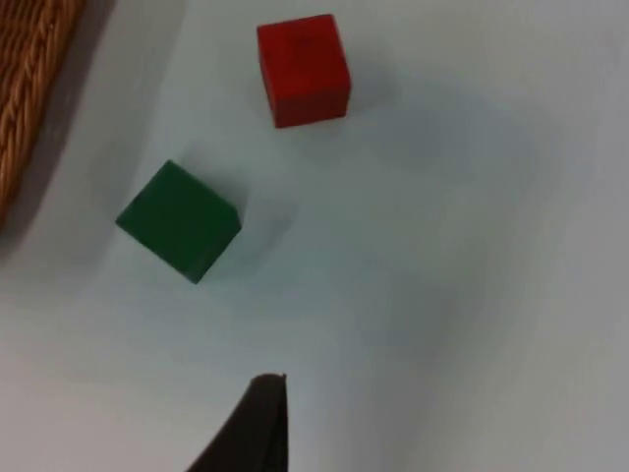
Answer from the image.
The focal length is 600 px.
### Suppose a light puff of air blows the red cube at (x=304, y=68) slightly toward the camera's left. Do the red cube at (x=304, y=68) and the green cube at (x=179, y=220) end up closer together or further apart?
Closer together

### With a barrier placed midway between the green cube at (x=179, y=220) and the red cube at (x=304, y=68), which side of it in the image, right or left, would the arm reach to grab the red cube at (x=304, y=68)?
Right

